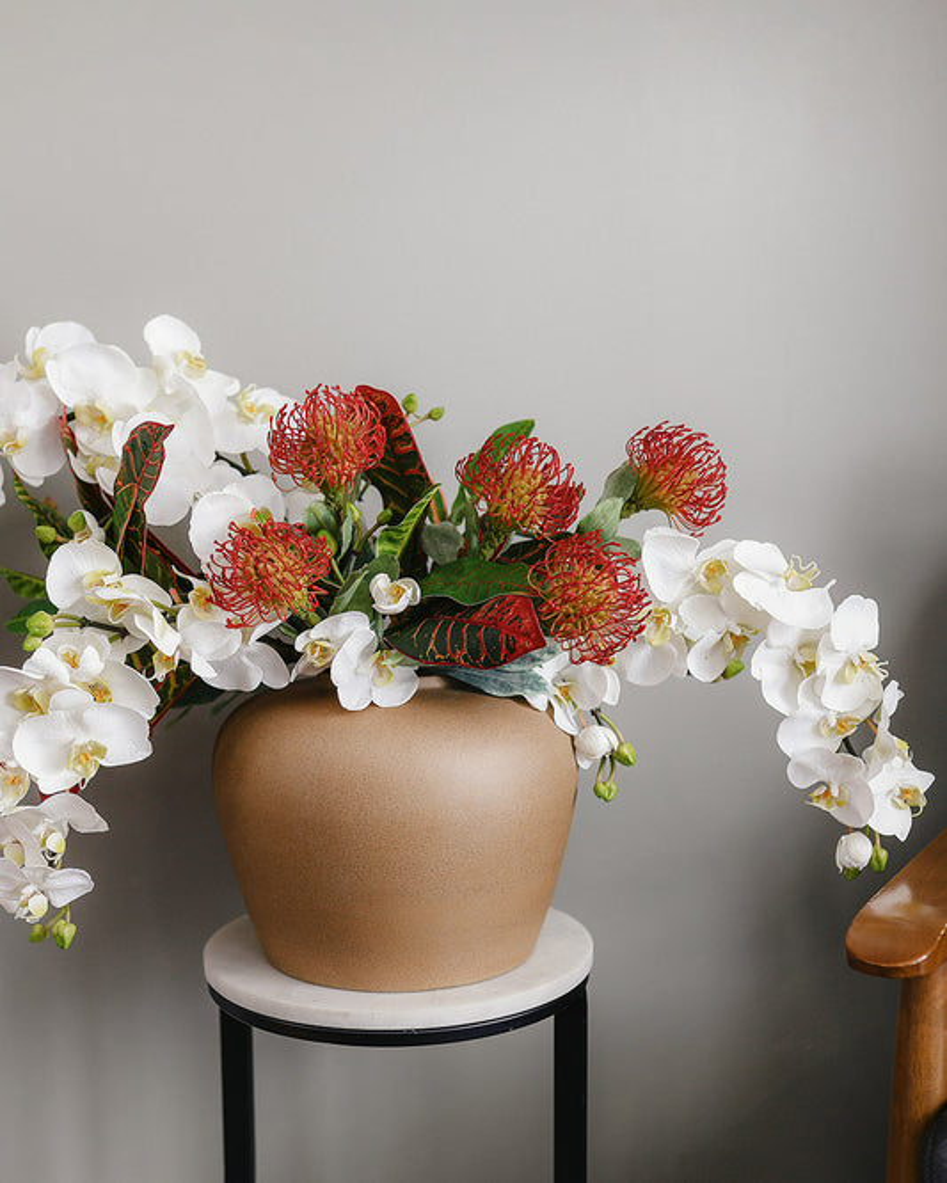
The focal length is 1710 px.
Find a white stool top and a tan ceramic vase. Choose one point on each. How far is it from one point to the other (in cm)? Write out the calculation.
White stool top: pixel (397, 1009), depth ≈ 128.2 cm
Tan ceramic vase: pixel (395, 830), depth ≈ 127.2 cm
Difference in the image plane ≈ 13.6 cm
Depth difference = 128.2 - 127.2 = 1.0 cm
Straight-line distance = √(difference in the image plane² + depth difference²) = √(13.6² + 1.0²) = 13.6 cm
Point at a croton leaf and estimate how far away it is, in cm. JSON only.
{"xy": [469, 633], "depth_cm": 125.4}
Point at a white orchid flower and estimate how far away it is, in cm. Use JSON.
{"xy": [79, 739], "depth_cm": 123.3}
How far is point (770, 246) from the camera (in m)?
1.709
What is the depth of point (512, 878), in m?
1.314
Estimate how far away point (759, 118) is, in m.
1.697
